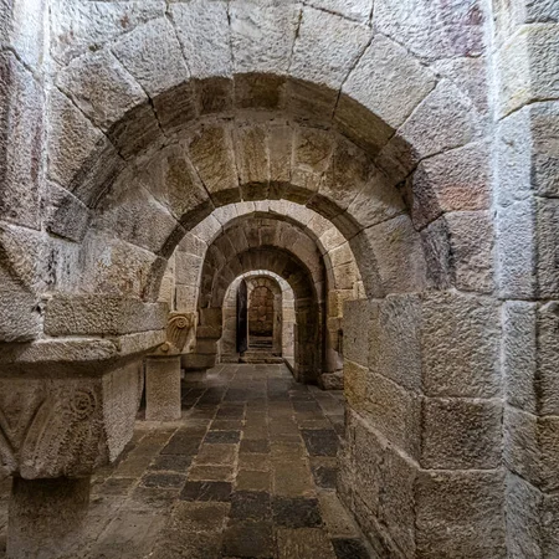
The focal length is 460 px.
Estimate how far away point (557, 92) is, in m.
1.767
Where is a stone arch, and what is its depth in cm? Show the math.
Location: (272, 215)
Opposite edges: (170, 257), (347, 242)
Size in the image = sqrt((347 - 170)^2 + (257 - 242)^2) = 178 px
Actual size ≈ 177.5 cm
Distance = focal length * actual size / size in the image = 460 * 177.5 / 178 = 458.7 cm
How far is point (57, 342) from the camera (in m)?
1.818
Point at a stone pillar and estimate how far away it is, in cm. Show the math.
Location: (163, 388)
Opposite edges: (163, 357), (164, 420)
Size in the image = sqrt((164 - 163)^2 + (420 - 357)^2) = 63 px
Actual size ≈ 54.6 cm
Distance = focal length * actual size / size in the image = 460 * 54.6 / 63 = 398.7 cm
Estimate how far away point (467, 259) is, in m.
1.875
